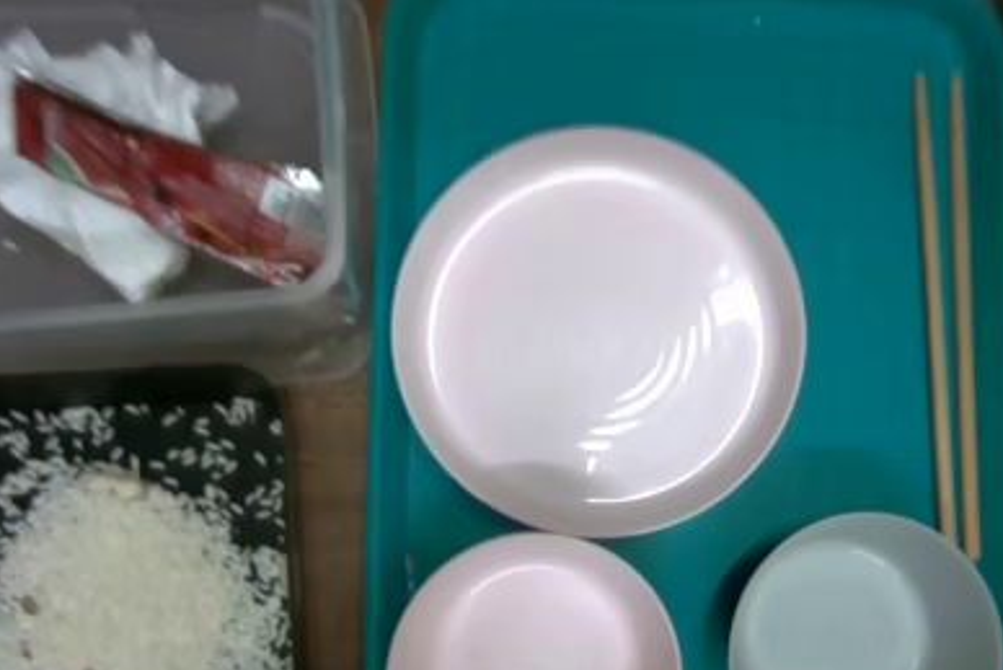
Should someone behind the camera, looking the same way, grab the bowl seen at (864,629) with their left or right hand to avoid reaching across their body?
right
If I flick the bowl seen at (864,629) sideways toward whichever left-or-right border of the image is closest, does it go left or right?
right
